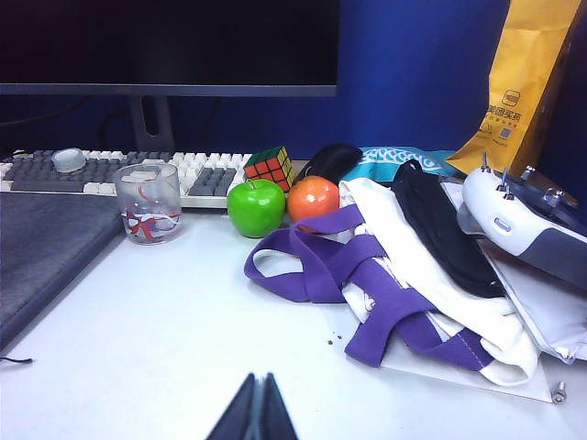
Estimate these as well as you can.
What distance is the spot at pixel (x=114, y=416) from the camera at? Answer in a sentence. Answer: The depth is 31.3 cm.
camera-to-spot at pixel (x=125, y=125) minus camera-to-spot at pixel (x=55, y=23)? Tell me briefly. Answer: About 19.6 cm further away.
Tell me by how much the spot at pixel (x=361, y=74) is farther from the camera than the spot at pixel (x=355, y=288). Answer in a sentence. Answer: The gap is 28.8 cm.
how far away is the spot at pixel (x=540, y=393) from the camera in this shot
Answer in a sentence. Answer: I'd estimate 33.1 cm.
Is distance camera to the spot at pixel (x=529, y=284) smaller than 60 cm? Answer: Yes
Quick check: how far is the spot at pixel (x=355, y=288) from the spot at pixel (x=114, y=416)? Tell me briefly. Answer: Just about 23.4 cm.
